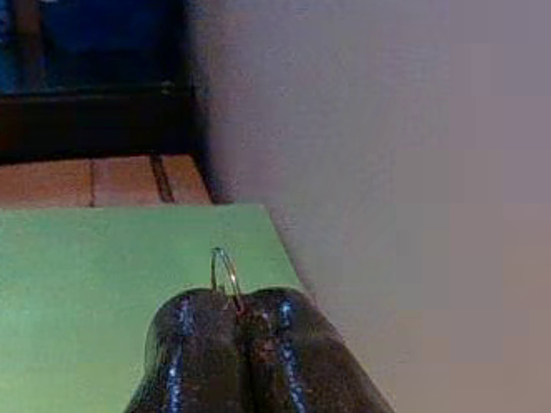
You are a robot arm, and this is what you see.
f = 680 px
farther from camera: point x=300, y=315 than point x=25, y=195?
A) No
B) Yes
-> A)
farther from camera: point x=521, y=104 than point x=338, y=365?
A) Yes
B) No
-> A)
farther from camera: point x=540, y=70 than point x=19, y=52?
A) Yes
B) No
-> B)
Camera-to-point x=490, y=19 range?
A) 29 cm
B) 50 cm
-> A)
